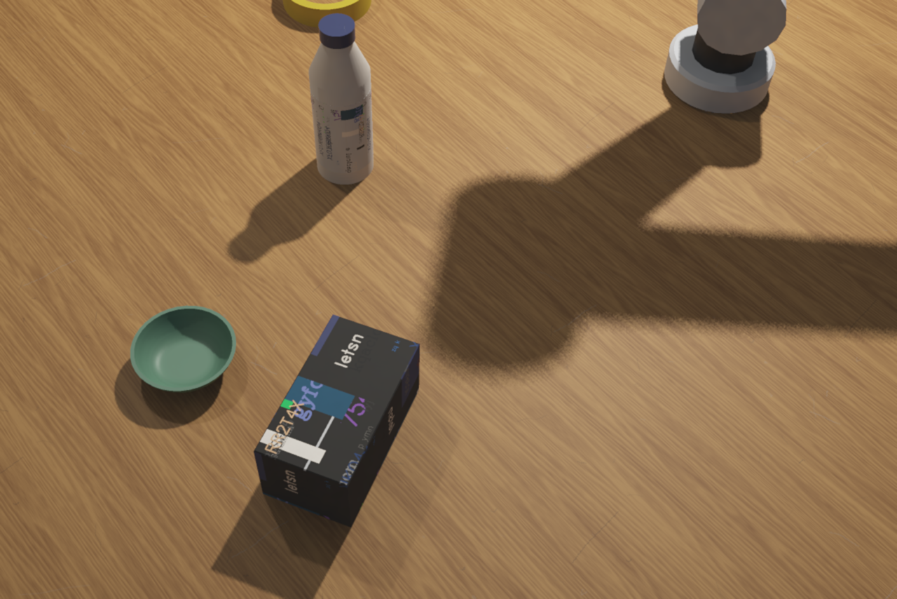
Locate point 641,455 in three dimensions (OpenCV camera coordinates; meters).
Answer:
(0.150, 0.121, 0.852)

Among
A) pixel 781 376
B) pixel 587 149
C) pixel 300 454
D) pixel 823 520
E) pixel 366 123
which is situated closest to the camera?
pixel 300 454

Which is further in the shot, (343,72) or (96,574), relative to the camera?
(343,72)

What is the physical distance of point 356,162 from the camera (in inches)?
39.36

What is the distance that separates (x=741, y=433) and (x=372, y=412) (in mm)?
296

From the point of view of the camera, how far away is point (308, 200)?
100.5 cm

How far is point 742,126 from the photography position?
42.61 inches

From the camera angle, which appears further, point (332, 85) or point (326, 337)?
point (332, 85)

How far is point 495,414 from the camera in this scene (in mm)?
870

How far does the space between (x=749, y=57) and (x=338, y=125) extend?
16.24 inches

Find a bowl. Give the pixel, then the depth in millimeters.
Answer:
(183, 348), 895 millimeters

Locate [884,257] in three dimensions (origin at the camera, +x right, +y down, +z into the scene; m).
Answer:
(0.390, -0.037, 0.983)

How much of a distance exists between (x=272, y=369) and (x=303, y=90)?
0.335m

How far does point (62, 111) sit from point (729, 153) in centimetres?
64.7

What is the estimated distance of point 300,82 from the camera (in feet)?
3.618

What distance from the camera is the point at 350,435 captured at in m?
0.781

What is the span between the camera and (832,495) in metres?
0.835

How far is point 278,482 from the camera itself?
2.606 ft
